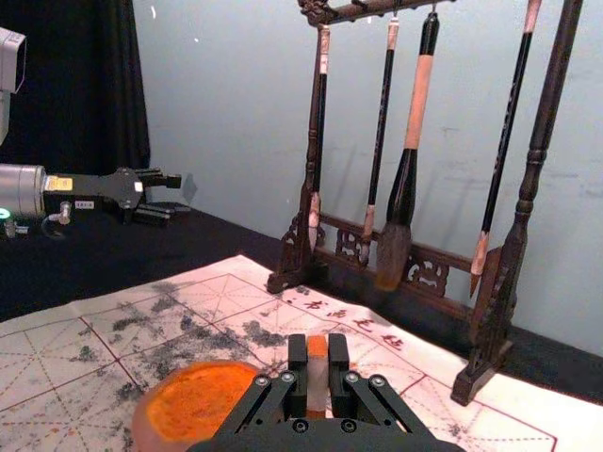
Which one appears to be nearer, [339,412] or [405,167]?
[339,412]

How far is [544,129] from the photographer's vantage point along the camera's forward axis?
273 millimetres

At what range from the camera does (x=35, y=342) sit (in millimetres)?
346

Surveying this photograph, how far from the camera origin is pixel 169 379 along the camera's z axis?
0.29 m

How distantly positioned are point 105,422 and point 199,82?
0.71 meters

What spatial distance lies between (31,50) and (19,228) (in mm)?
647

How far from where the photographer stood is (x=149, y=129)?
0.99 m

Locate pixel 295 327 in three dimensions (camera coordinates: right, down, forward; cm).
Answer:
(-0.4, 11.0, 40.3)

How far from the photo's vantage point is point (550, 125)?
27.2 centimetres

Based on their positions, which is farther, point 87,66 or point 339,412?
point 87,66

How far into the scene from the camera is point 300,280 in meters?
0.50

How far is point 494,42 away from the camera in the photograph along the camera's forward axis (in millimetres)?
410

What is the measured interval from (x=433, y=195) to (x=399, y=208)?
15.7 cm

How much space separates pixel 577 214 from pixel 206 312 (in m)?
0.41

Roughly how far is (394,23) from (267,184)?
15.91 inches

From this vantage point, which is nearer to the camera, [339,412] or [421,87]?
[339,412]

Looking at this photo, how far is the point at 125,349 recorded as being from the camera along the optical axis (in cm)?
34.4

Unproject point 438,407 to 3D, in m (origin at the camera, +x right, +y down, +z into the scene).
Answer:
(0.111, 0.144, 0.293)

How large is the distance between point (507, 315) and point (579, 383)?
0.09 meters

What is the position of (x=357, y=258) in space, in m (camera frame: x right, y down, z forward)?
(0.067, 0.037, 0.429)

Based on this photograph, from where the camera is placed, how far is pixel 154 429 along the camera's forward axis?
24.9 centimetres

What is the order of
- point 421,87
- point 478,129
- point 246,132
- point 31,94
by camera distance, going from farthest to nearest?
1. point 31,94
2. point 246,132
3. point 478,129
4. point 421,87

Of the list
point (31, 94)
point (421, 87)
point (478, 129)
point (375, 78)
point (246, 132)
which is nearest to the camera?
point (421, 87)
